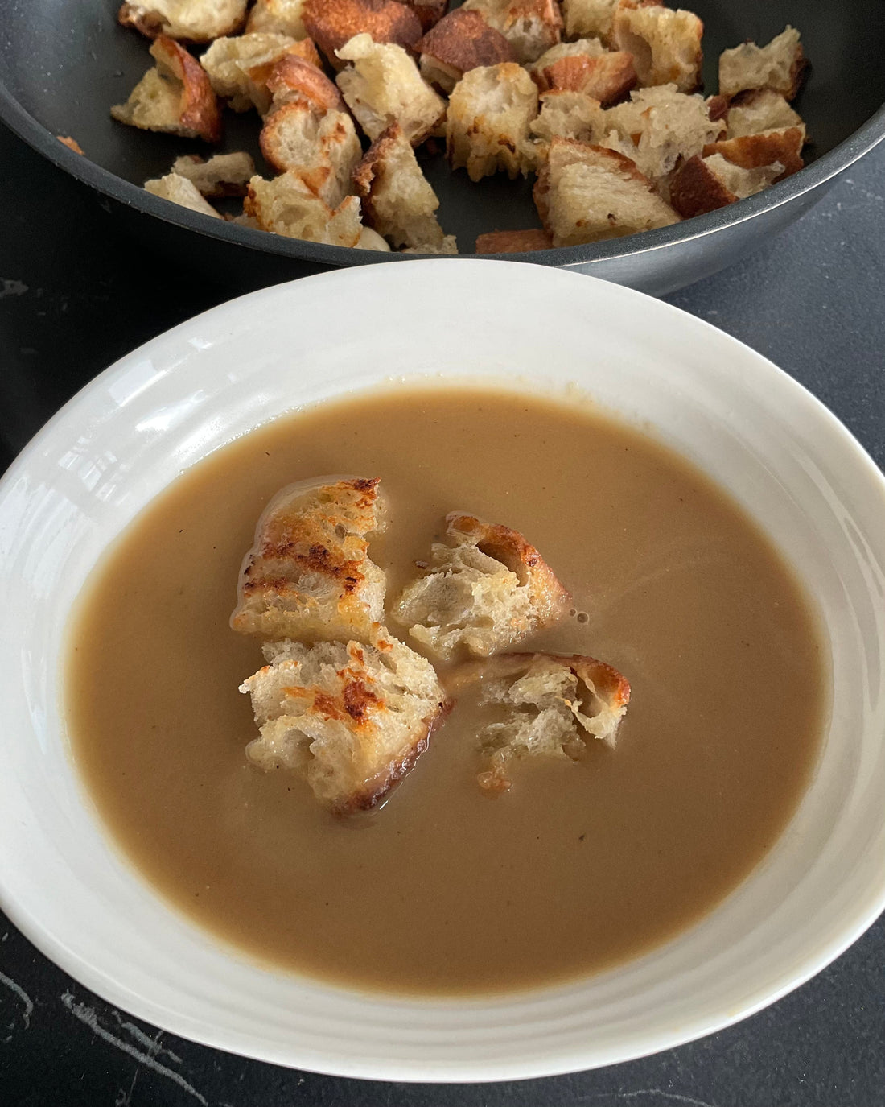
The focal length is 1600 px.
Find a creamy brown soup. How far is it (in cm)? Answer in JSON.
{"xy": [442, 826], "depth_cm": 31.2}
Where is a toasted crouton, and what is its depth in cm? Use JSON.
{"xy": [344, 716], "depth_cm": 31.5}
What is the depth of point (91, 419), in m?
0.339
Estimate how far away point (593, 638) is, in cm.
33.4
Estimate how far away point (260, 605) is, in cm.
33.3
